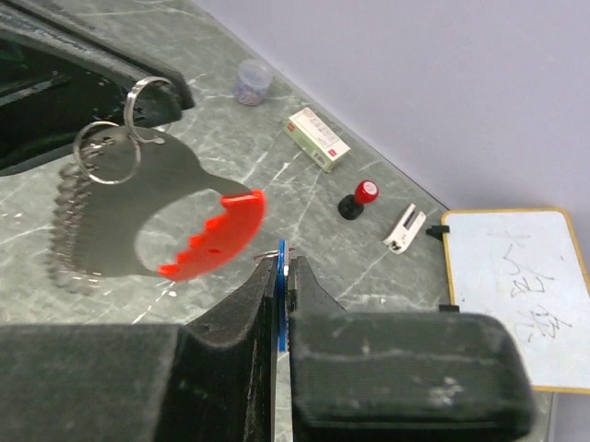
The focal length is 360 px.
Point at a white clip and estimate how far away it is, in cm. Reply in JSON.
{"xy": [407, 229], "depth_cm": 62.3}
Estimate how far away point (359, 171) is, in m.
0.680
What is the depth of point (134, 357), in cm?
3.3
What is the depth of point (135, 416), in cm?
3.0
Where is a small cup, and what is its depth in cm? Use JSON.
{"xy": [254, 77], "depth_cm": 61.8}
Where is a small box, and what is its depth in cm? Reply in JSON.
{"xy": [308, 131], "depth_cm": 62.6}
